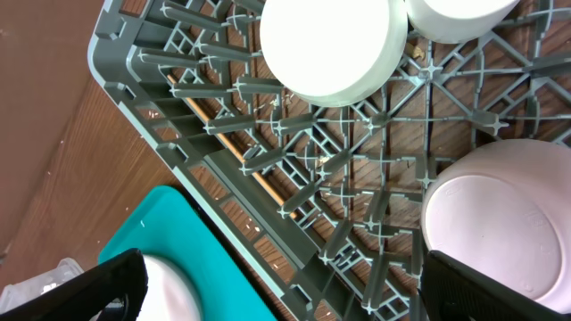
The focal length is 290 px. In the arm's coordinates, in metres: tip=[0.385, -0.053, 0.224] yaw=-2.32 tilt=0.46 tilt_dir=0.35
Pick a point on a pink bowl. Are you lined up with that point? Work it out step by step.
Pink bowl: pixel (496, 221)
Where the gripper would land: (373, 149)
Error right in the image: about 0.088 m
Error up in the image: about -0.021 m
Image right, in the arm's axes = (cos(yaw), sin(yaw)) = (cos(-2.32), sin(-2.32)) = (-0.681, -0.732)
Image up, in the arm's axes = (-sin(yaw), cos(yaw)) = (0.732, -0.681)
Move = error right * image right + error up * image up = 0.088 * (-0.681, -0.732) + (-0.021) * (0.732, -0.681) = (-0.075, -0.050) m
Goal = tip + move = (0.385, -0.053) + (-0.075, -0.050) = (0.310, -0.103) m
Distance to move = sqrt((-0.075)^2 + (-0.050)^2) = 0.090 m
Lined up (within 0.02 m)? 0.090 >= 0.02, so no
